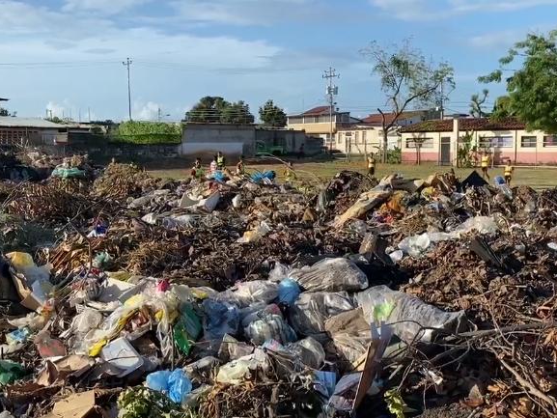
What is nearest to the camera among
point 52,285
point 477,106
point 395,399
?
point 395,399

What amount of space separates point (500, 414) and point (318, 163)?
109 feet

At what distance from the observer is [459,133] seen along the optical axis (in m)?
36.1

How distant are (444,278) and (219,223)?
4051mm

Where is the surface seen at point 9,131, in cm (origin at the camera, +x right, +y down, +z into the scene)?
(-1420, -407, 3447)

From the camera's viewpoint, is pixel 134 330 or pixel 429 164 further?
pixel 429 164

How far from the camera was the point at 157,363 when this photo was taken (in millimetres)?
4315

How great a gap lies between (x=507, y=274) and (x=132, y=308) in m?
3.19

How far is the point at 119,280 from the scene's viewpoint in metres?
5.79

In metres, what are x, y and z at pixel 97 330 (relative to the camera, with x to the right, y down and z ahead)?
(-1.31, 0.87, 4.72)

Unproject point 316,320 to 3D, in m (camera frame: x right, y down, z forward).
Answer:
(0.28, 0.82, 4.89)

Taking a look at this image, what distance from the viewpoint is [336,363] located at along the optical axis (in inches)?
170

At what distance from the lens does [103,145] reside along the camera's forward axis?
37.3 metres

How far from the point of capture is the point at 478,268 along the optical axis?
221 inches

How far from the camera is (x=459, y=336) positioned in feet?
14.5

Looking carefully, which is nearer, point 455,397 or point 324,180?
point 455,397

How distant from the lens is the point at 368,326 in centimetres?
465

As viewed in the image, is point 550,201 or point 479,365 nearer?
point 479,365

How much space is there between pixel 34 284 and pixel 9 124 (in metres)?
34.1

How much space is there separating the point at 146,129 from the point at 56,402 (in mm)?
38638

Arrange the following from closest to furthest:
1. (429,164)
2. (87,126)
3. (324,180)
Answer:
(324,180), (429,164), (87,126)

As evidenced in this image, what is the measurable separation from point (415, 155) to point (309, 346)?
3504 cm

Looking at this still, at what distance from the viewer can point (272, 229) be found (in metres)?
8.31
